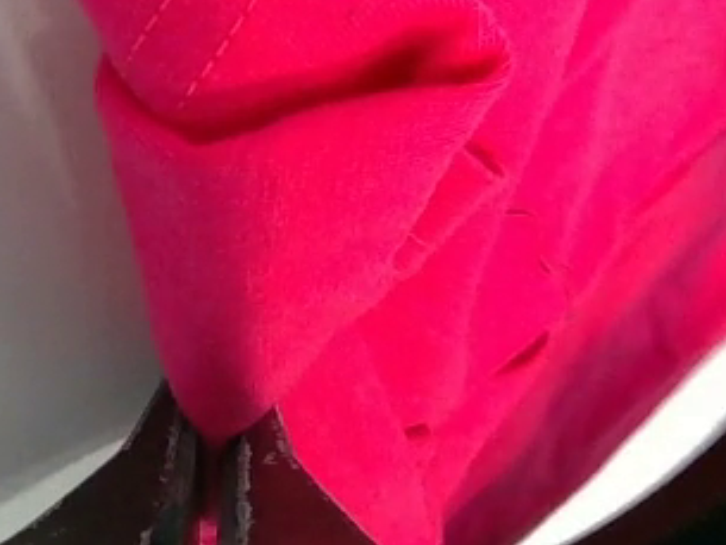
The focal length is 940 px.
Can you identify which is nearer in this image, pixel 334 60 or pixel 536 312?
pixel 334 60

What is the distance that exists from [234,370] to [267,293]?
1.3cm

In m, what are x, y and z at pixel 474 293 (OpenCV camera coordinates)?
(0.021, 0.004, 0.179)

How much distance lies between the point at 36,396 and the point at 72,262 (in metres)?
0.021

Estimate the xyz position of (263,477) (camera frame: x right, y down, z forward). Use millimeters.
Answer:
(-11, 22, 100)

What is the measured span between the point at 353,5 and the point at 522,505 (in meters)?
0.202

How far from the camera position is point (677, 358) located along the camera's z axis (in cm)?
29.9

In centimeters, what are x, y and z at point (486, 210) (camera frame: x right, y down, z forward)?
(2.1, -1.1, 16.3)

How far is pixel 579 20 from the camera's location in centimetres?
15.1

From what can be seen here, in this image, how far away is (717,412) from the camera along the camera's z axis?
0.427 metres

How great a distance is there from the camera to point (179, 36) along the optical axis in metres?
0.099

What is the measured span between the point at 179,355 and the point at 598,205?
0.122 metres

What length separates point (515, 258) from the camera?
0.623 feet

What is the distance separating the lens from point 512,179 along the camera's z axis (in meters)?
0.161

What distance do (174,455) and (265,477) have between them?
0.012 m

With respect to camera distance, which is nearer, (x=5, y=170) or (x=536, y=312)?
(x=5, y=170)

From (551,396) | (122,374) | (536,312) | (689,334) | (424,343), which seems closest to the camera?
(122,374)

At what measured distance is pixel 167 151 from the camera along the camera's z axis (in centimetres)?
10.3

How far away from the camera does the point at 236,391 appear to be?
12.2 cm

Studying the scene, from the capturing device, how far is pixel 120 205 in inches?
4.76

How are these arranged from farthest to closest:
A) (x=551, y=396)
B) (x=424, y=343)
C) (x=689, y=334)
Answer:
(x=689, y=334) → (x=551, y=396) → (x=424, y=343)

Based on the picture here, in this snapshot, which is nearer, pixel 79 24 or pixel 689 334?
pixel 79 24
